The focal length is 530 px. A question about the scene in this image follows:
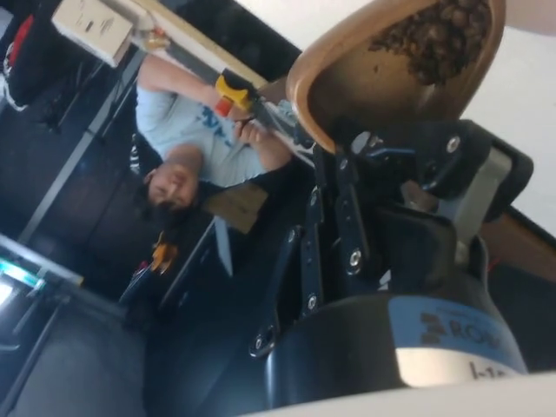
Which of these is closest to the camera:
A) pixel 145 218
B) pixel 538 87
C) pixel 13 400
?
pixel 538 87

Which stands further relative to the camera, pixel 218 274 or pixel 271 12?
pixel 218 274

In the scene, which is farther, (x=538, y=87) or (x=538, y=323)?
(x=538, y=323)

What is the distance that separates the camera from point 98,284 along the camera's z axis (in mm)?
4593

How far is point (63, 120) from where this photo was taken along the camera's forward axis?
427.4 centimetres

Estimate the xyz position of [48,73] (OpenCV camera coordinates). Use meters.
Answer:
(-0.843, -0.526, 1.940)

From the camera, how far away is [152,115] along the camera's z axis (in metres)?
1.840

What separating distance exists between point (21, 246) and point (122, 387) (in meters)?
1.415

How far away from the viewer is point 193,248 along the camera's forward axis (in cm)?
488.0

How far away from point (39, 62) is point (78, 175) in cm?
266.1

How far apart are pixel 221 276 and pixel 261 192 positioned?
2.408ft

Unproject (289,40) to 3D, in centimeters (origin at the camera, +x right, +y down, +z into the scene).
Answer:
(1.2, -22.1, 66.0)

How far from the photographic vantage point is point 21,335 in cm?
349.1

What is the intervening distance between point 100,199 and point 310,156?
10.384 ft

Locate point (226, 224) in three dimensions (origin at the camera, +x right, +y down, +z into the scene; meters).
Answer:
(-0.369, 0.046, 3.632)

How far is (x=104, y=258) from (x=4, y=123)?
1.322 meters

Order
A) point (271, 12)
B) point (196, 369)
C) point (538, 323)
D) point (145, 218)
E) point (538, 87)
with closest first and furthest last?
point (538, 87), point (271, 12), point (538, 323), point (145, 218), point (196, 369)

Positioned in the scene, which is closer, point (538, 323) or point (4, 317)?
point (538, 323)

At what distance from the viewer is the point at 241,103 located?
1284 millimetres

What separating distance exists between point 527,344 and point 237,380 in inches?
66.56

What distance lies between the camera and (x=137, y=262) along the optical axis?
15.209 ft

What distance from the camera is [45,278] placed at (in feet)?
13.959

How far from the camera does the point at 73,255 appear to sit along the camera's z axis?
4491mm
